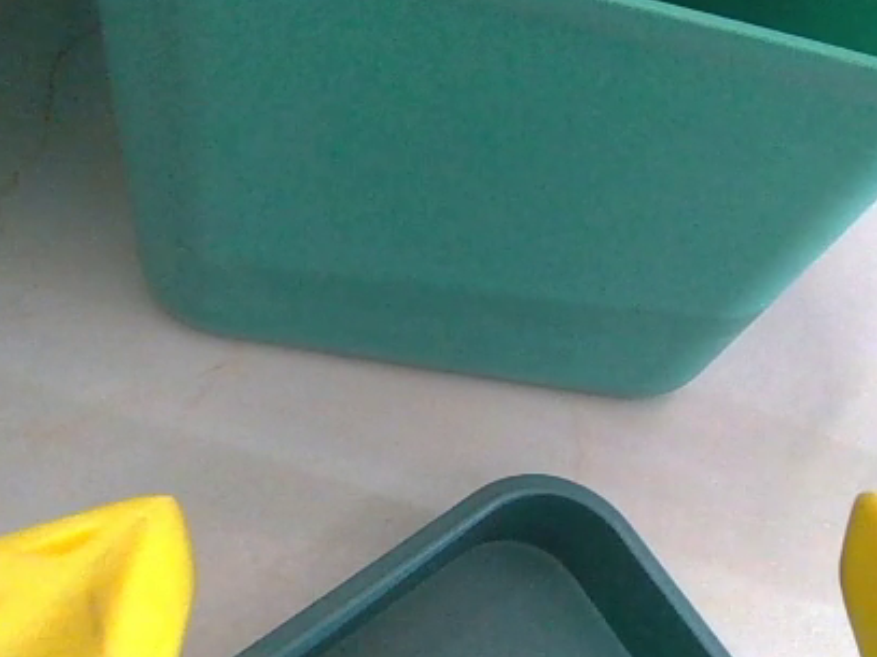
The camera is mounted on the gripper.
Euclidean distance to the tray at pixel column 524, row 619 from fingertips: 10 cm
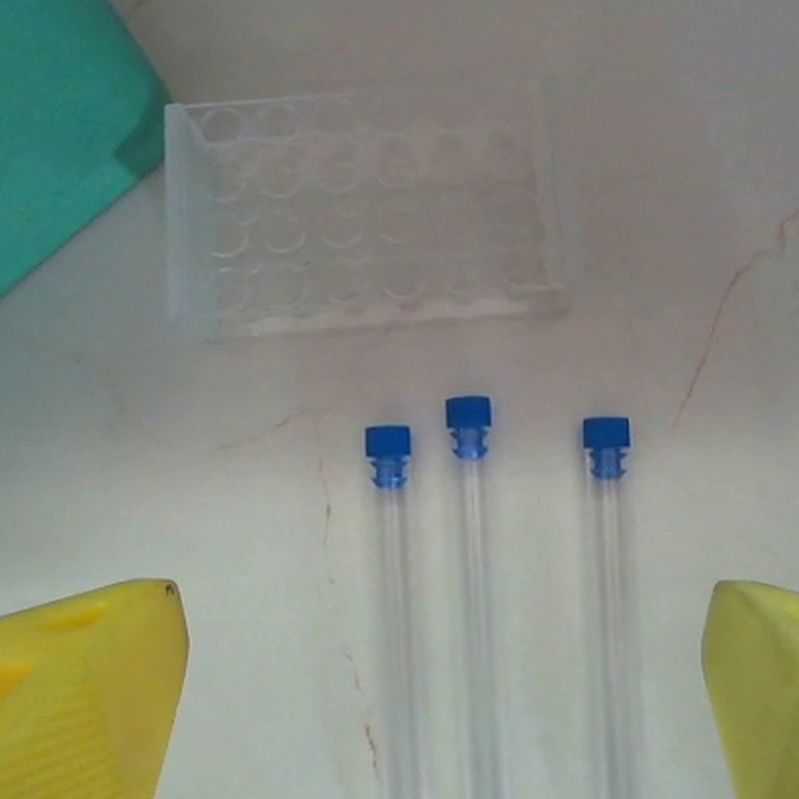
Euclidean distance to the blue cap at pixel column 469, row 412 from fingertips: 16 cm
